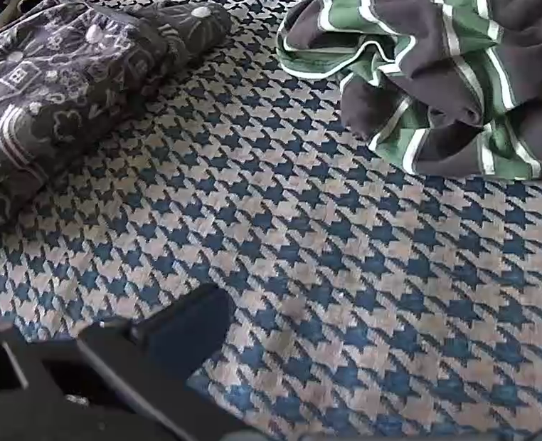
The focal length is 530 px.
Query: What's the depth to the spot at 245,1?
Options: 1.699 m | 0.918 m | 0.496 m
Result: 0.496 m
Query: ok so the spot at 176,20 and the spot at 437,392, which one is further away from the camera in this shot
Options: the spot at 437,392 | the spot at 176,20
Result: the spot at 176,20
Query: The spot at 455,12 — depth?
Options: 0.178 m | 0.270 m
Result: 0.270 m
